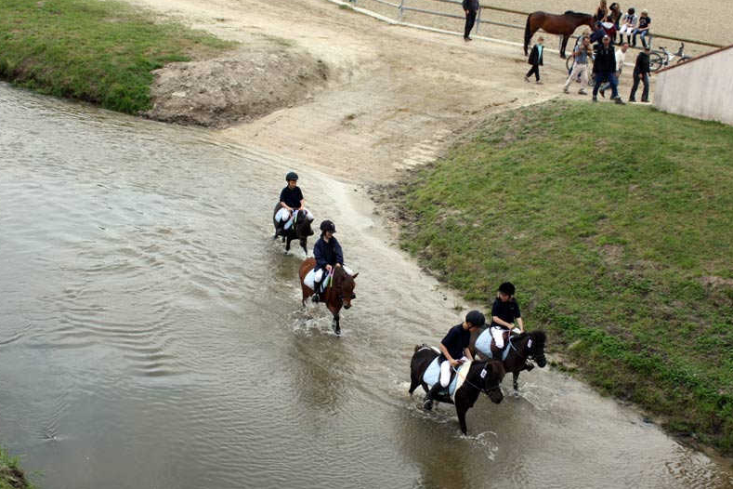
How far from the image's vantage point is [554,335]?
1449 cm

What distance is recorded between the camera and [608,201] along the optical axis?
1752cm

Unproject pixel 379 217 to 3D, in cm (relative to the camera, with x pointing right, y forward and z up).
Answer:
(31, 1978, 64)

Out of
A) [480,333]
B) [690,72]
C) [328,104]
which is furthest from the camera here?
[328,104]

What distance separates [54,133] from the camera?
2262 cm

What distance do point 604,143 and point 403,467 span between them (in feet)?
38.3

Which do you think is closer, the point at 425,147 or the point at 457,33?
the point at 425,147

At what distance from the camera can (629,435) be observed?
1204 cm

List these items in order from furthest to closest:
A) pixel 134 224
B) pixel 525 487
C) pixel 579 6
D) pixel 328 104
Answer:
pixel 579 6, pixel 328 104, pixel 134 224, pixel 525 487

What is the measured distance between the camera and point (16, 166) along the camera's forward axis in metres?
19.9

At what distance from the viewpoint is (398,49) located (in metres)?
31.3

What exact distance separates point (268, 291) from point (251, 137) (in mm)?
9930

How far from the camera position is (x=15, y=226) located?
1662 centimetres

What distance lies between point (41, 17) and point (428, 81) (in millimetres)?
13830

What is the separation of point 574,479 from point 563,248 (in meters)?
6.42

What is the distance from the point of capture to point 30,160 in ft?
67.2

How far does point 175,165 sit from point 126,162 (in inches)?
46.2

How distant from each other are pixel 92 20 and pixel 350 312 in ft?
65.1

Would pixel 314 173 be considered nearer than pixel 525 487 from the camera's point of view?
No

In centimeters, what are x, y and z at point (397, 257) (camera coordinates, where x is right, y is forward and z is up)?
(65, 1763, -27)

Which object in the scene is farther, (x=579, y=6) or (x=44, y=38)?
(x=579, y=6)

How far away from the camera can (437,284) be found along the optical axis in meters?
16.4

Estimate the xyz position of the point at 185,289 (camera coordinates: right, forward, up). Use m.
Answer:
(-3.21, 14.90, -0.80)
